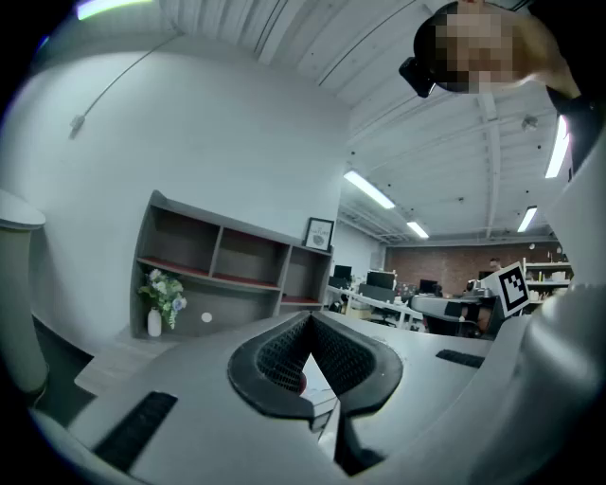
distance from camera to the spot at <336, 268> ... 347.0 centimeters.
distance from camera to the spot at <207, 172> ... 58.0 centimeters.
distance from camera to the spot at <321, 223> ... 85.2 centimeters.
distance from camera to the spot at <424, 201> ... 250.8 centimeters.
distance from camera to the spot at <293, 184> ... 82.2 centimeters.
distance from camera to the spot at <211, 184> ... 59.2 centimeters.
